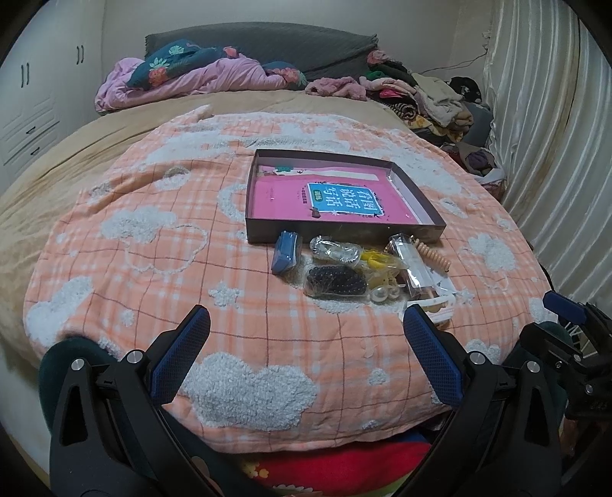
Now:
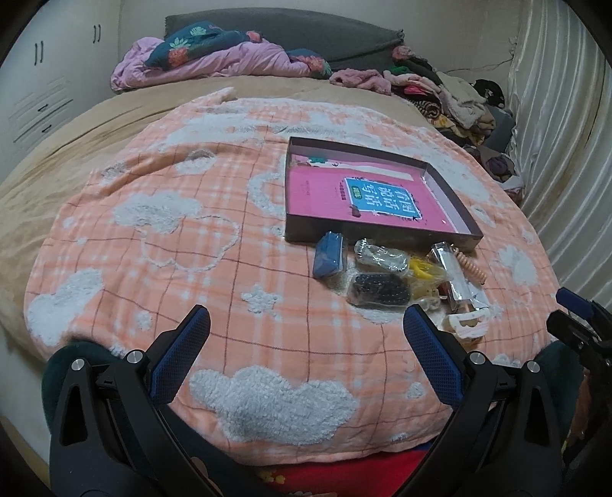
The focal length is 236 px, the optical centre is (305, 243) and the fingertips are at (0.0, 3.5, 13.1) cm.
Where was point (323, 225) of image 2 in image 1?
[281, 226]
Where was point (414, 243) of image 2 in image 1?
[373, 237]
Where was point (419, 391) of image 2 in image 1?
[382, 377]
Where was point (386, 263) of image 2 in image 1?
[338, 256]
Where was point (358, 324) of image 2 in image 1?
[315, 313]
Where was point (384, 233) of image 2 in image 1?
[343, 230]
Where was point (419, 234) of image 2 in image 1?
[376, 228]
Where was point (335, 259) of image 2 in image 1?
[288, 255]
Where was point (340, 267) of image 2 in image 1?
[293, 262]
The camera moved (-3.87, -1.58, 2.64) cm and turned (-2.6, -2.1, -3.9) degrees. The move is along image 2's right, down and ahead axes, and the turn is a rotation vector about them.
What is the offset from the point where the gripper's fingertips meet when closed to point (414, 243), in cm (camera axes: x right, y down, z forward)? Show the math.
Same point in image 1: (373, 237)
Lens distortion: too large to triangulate
Depth ≈ 29.0 cm
Right of the camera ≈ 14.5 cm
Down from the camera ≈ 0.0 cm
Offset = (right, down, depth) - fingertips = (14.5, 0.0, 29.0) - (0.0, 3.5, 13.1) = (14.5, -3.5, 15.9) cm
If I closed now, would that point be between the fingertips? no
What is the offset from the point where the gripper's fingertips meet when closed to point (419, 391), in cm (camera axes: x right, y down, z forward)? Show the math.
Same point in image 1: (382, 377)
Lens distortion: too large to triangulate
Depth ≈ 18.6 cm
Right of the camera ≈ 11.7 cm
Down from the camera ≈ 15.2 cm
Offset = (right, down, depth) - fingertips = (11.7, 15.2, 18.6) - (0.0, 3.5, 13.1) = (11.7, 11.7, 5.5) cm
If I closed now, would that point be between the fingertips? no
